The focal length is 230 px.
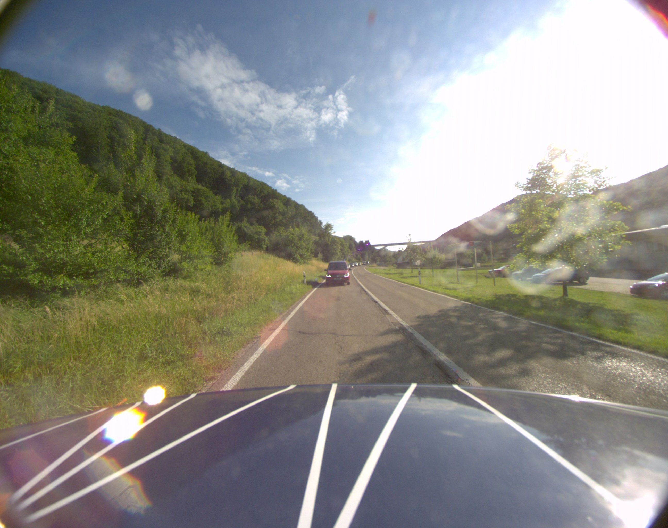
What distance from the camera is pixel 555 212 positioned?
39.5 ft

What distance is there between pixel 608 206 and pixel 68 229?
19.4 metres

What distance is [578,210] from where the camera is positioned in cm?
996

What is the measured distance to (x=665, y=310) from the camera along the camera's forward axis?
9.68 m

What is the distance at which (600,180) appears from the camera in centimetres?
1076

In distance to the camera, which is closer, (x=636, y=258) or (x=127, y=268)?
(x=127, y=268)

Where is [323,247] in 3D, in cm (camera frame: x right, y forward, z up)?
(-382, 7417, 589)

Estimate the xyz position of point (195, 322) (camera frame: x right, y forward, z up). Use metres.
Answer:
(-3.73, 6.27, -1.48)

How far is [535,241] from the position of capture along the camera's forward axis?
38.5 feet

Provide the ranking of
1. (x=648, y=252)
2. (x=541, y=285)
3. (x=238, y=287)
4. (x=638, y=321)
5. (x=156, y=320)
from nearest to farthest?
(x=156, y=320) → (x=638, y=321) → (x=238, y=287) → (x=541, y=285) → (x=648, y=252)

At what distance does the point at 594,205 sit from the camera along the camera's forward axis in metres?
11.0

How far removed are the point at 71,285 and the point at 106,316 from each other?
8.63 ft

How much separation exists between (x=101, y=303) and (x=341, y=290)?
34.3 ft

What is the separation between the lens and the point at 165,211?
9.80m

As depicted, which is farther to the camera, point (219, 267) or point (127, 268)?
point (219, 267)

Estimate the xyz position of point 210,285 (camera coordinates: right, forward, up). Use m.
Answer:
(-5.94, 11.17, -0.88)

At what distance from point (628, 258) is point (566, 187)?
116 ft

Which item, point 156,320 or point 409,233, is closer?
point 156,320

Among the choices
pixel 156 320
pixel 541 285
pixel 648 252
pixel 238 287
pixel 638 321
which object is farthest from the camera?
pixel 648 252

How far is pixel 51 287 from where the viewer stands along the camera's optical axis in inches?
201

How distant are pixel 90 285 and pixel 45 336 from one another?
324cm

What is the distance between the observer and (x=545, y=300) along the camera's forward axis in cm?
1058

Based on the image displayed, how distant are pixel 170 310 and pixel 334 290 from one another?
916 cm
